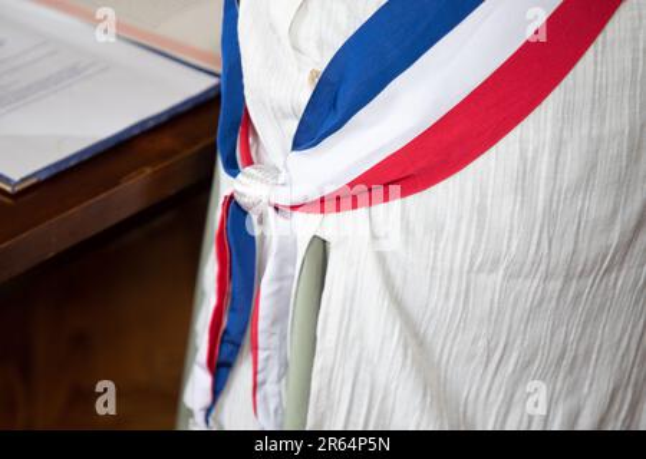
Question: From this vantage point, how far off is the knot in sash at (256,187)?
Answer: About 118.7 cm

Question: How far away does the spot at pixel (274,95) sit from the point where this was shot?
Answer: About 115.9 cm

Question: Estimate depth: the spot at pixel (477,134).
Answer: About 112.1 cm

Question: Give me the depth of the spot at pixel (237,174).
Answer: About 121.0 cm

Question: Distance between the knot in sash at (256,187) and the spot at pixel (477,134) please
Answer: About 16.9 cm

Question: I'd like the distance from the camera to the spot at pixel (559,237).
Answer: About 115.4 cm

